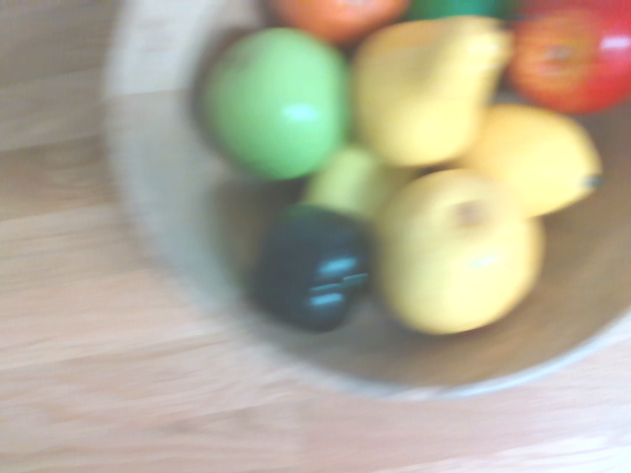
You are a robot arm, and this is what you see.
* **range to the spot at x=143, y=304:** 15.8 inches.
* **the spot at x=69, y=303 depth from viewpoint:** 16.0 inches.
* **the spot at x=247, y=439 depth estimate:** 15.1 inches.
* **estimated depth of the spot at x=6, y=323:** 16.0 inches.
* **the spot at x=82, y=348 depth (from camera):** 15.7 inches.
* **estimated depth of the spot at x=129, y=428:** 15.3 inches.
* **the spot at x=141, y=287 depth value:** 15.8 inches.
